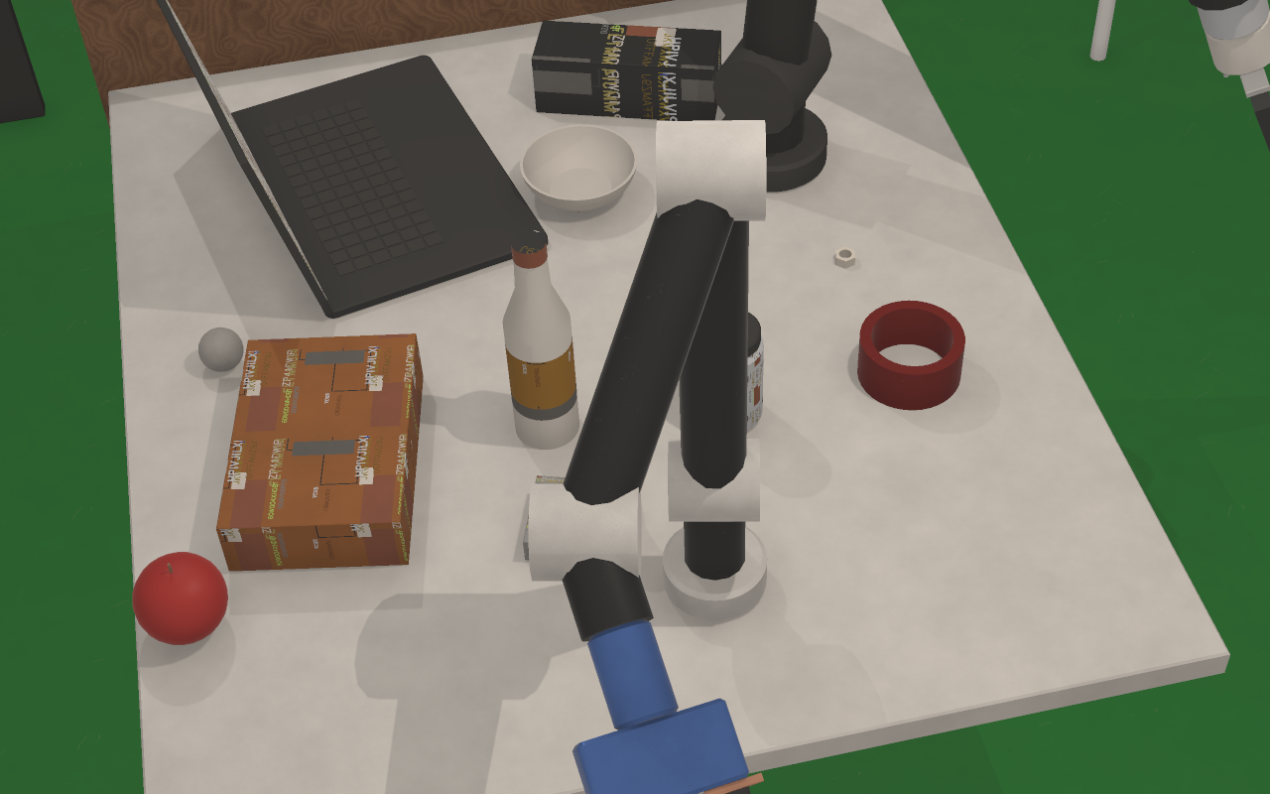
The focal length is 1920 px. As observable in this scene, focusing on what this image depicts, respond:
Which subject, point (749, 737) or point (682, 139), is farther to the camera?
point (749, 737)

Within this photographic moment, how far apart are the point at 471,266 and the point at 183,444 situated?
0.341m

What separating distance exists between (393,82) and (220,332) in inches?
17.32

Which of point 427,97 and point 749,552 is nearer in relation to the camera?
point 749,552

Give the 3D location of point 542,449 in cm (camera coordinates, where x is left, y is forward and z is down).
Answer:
(8.6, 177.1, 4.8)

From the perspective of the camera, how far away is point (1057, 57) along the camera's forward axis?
3.425 metres

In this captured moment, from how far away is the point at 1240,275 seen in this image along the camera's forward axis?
3.025 meters

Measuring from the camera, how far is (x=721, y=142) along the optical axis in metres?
1.281

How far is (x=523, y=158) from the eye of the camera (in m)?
1.996

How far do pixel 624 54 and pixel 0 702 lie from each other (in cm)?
124.0

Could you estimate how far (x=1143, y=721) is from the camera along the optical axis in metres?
2.469

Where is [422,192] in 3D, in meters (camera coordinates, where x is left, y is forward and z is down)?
(0.223, 2.009, -0.214)

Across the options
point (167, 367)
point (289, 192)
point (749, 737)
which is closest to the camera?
point (749, 737)

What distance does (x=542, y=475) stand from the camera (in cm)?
171.6

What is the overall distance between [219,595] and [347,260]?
0.455 metres

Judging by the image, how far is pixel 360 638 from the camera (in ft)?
5.354

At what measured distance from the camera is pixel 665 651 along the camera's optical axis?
1.611 metres

